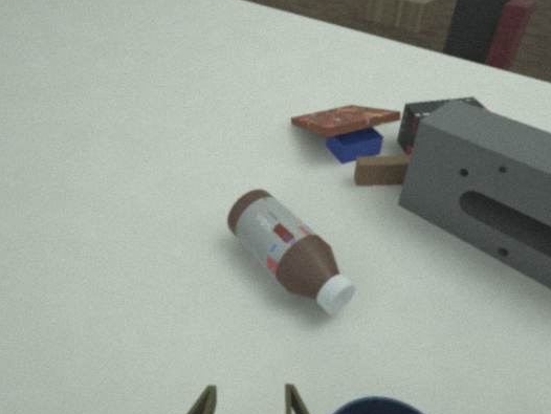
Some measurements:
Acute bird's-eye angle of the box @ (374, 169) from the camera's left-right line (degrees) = 1
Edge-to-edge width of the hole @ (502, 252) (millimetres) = 10
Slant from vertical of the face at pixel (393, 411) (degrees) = 0
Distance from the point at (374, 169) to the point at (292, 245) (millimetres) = 169
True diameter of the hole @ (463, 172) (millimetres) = 8
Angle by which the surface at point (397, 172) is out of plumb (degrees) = 0
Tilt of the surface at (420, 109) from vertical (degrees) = 89
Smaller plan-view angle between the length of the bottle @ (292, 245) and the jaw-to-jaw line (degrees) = 54
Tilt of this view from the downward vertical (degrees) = 48
